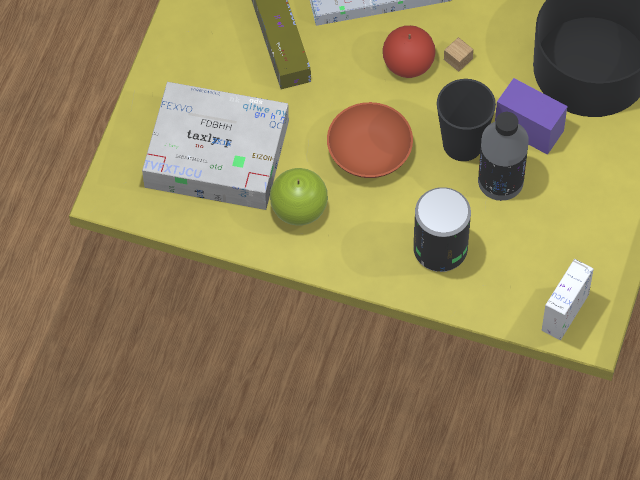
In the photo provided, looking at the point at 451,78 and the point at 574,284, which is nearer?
the point at 574,284

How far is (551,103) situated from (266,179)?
404mm

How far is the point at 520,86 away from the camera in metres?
3.66

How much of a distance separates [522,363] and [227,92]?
1.07m

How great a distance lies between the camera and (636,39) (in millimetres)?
3770

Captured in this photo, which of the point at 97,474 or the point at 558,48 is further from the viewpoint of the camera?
the point at 97,474

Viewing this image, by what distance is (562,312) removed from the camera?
3.49m

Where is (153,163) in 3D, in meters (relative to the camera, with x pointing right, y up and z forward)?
(-0.227, 0.104, 3.631)

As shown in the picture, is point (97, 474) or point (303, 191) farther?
point (97, 474)

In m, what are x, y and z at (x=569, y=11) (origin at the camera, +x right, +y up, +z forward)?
(0.352, 0.322, 3.764)

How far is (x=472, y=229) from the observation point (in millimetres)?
3635

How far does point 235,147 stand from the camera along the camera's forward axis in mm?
3641

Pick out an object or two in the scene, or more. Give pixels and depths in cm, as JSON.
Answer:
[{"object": "box", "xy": [216, 145], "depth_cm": 364.3}, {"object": "cube", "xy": [458, 54], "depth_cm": 373.2}]

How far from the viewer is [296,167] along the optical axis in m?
3.68

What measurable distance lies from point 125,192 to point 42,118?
45.33 inches

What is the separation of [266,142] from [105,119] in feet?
3.88

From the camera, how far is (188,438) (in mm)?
4491

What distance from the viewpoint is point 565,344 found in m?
3.55
